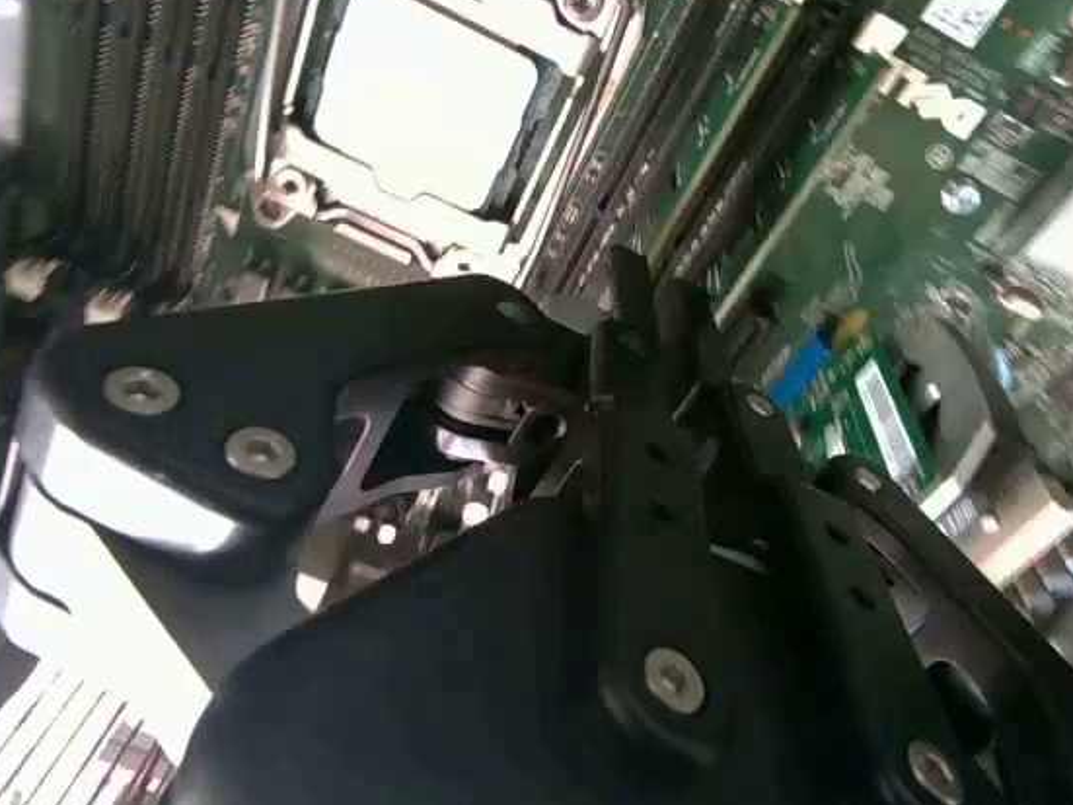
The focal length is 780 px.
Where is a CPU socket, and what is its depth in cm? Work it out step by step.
Pixel: (452, 51)
Edges: (271, 43), (604, 116)
Size in pixels = √((604 - 271)² + (116 - 43)²) = 341 px
True size ≈ 7.7 cm
Distance from the camera = focal length · true size / size in pixels = 780 · 7.7 / 341 = 17.6 cm
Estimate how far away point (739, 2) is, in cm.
16.2
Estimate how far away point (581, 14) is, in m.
0.162
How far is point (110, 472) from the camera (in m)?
0.067
